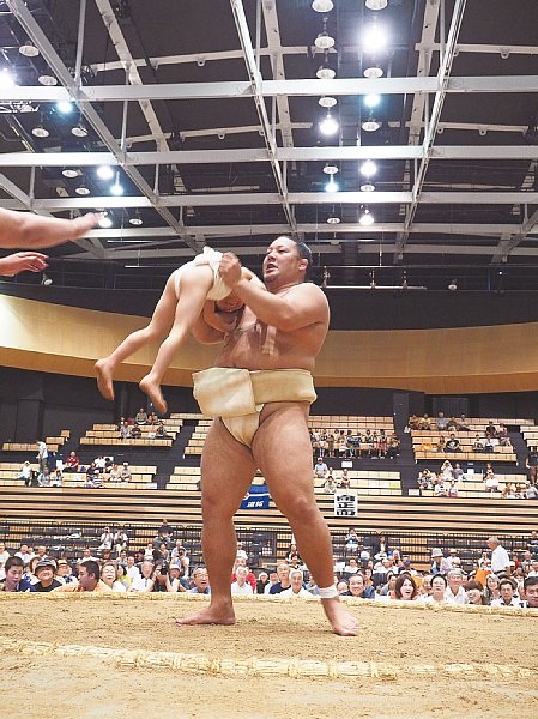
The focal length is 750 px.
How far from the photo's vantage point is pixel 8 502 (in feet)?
47.1

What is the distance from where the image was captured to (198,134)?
486 inches

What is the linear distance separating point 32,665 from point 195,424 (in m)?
17.7

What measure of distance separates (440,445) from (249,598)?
44.4 ft

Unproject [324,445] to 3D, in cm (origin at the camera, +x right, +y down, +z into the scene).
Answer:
(121, 188, 1644)

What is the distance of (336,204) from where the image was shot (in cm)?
1498

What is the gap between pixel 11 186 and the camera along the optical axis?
1316 cm

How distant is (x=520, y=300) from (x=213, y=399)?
1881cm

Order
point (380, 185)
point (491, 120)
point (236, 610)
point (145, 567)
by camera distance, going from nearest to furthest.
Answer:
1. point (236, 610)
2. point (145, 567)
3. point (491, 120)
4. point (380, 185)

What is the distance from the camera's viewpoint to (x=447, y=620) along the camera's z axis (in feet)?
10.7

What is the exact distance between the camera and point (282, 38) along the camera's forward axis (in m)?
9.50

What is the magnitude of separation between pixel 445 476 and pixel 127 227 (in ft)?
28.7

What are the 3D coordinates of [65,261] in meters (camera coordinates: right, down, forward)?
(-5.34, -2.56, 19.59)

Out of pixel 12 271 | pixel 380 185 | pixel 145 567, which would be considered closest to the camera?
pixel 12 271

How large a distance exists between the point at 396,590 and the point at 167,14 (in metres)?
7.20

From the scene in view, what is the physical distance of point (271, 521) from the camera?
42.4 ft

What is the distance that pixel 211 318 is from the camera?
3037 mm

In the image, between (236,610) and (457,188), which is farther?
(457,188)

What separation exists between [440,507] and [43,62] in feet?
31.4

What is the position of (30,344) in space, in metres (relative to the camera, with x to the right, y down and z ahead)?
(-5.69, -0.36, 17.83)

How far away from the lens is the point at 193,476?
15.3 meters

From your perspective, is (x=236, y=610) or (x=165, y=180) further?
(x=165, y=180)

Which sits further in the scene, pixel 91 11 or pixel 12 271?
pixel 91 11
